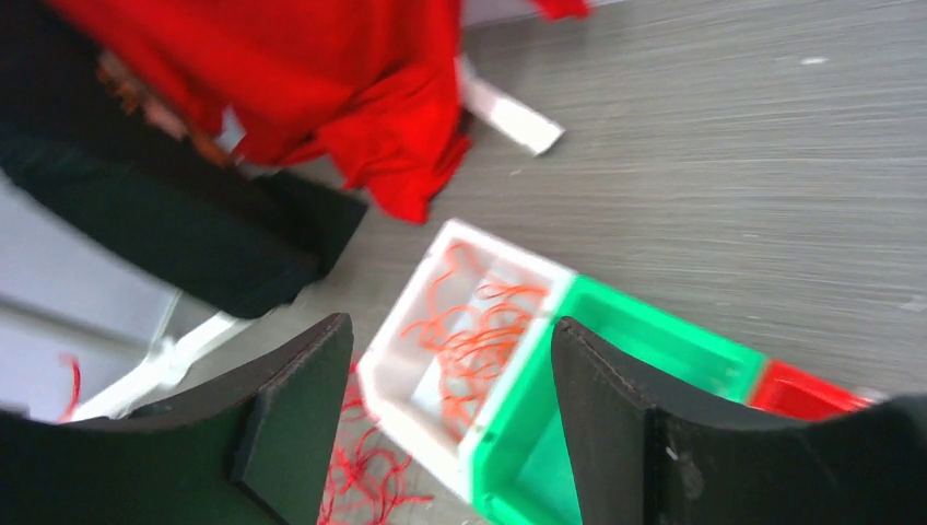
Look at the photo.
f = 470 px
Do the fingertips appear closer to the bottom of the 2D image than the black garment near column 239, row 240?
yes
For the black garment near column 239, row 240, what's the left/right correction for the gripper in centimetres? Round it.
left by 16
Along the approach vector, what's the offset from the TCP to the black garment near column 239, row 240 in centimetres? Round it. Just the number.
17
